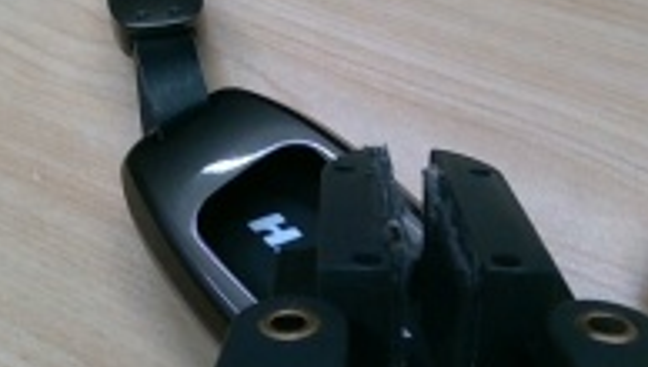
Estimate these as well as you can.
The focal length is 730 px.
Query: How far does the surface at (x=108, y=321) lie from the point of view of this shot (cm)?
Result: 13.4 cm
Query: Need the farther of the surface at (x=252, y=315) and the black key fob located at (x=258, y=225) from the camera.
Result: the black key fob located at (x=258, y=225)
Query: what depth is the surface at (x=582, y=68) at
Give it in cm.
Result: 15.8 cm
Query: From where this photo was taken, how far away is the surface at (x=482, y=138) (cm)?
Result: 15.0 cm
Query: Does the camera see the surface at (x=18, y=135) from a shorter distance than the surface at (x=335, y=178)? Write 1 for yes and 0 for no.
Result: 0
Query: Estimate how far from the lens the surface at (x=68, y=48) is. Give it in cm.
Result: 17.6 cm
